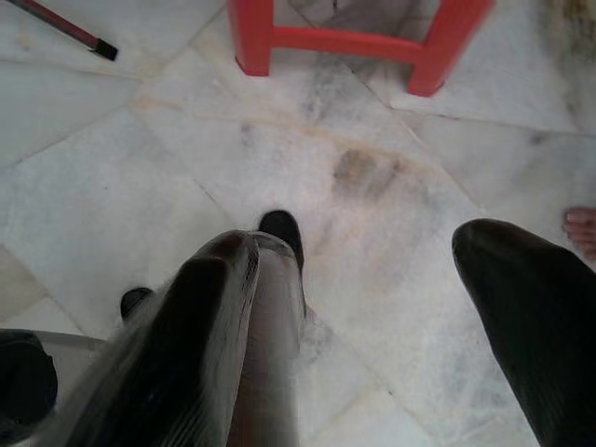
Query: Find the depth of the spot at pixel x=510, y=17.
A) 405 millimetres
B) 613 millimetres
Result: B) 613 millimetres
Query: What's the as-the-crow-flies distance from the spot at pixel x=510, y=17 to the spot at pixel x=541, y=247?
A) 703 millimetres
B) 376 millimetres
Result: A) 703 millimetres
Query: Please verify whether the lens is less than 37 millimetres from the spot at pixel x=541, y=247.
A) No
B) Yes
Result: A) No
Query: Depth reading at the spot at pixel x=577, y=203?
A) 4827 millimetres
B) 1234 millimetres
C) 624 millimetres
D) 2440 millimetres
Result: C) 624 millimetres
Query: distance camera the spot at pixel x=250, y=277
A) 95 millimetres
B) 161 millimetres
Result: A) 95 millimetres
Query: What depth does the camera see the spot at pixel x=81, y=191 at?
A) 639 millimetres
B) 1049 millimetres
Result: A) 639 millimetres
